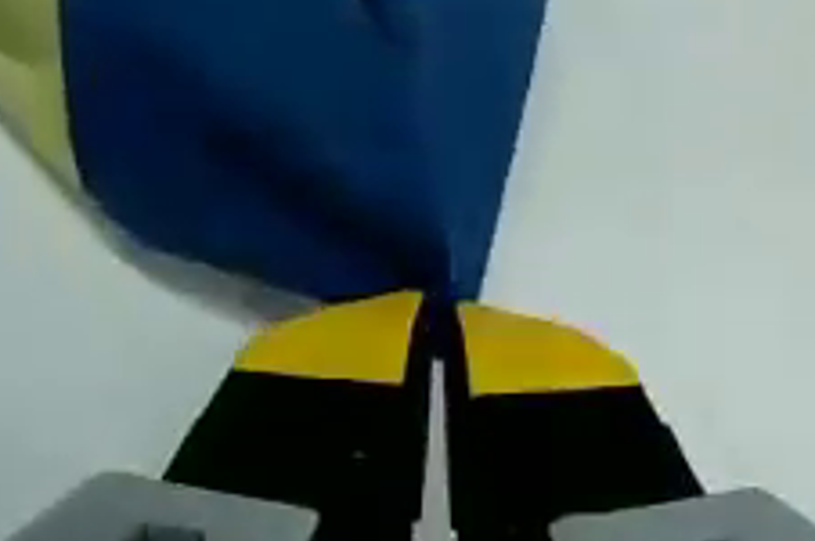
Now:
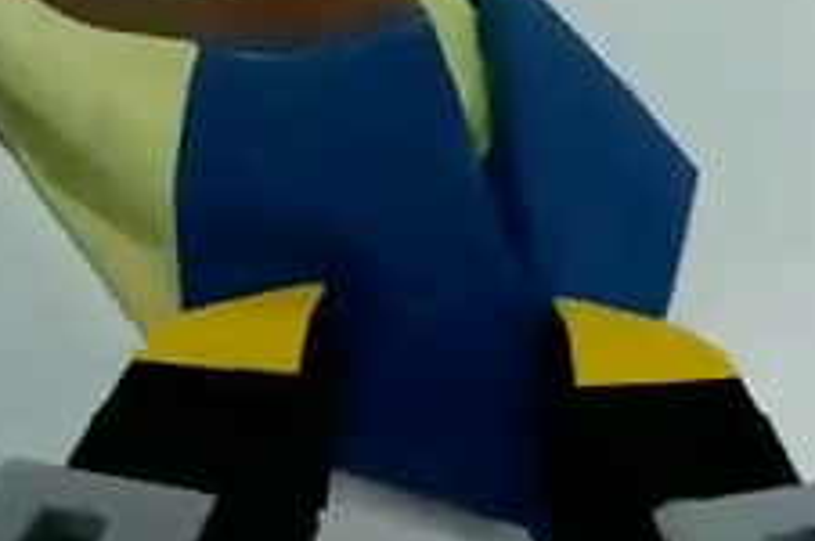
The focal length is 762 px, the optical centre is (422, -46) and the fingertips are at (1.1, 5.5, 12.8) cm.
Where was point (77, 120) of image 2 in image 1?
out of view
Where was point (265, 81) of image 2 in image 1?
out of view
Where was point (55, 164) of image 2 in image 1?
out of view
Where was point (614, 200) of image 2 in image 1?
[467, 3]
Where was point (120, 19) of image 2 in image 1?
out of view
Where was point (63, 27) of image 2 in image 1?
out of view
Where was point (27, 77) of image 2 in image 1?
out of view
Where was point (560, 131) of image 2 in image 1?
out of view
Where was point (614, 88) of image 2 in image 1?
out of view
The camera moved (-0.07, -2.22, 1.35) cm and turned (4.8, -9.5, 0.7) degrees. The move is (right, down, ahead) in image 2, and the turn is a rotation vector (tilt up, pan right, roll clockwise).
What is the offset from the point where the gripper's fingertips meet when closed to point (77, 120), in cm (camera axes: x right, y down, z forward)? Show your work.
Same point in image 1: out of view, so can't triangulate
Depth ≈ 14.6 cm
Right of the camera ≈ -7.3 cm
Down from the camera ≈ 3.5 cm
Offset = (right, down, depth) − fingertips = (-7.3, 3.5, 14.6) − (1.1, 5.5, 12.8) = (-8.4, -2.0, 1.8) cm
Would closing now pinch that exact spot? no
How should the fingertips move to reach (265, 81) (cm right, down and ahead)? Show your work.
Same point in image 1: out of view, so can't triangulate
Depth ≈ 13.9 cm
Right of the camera = (x − centre x) × depth ÷ focal length = (265 − 422) × 13.9 ÷ 762 = -2.9 cm
Down from the camera = (y − centre y) × depth ÷ focal length = (81 − (-46)) × 13.9 ÷ 762 = 2.3 cm
Offset = (right, down, depth) − fingertips = (-2.9, 2.3, 13.9) − (1.1, 5.5, 12.8) = (-4.0, -3.2, 1.1) cm
Would closing now pinch that exact spot? no
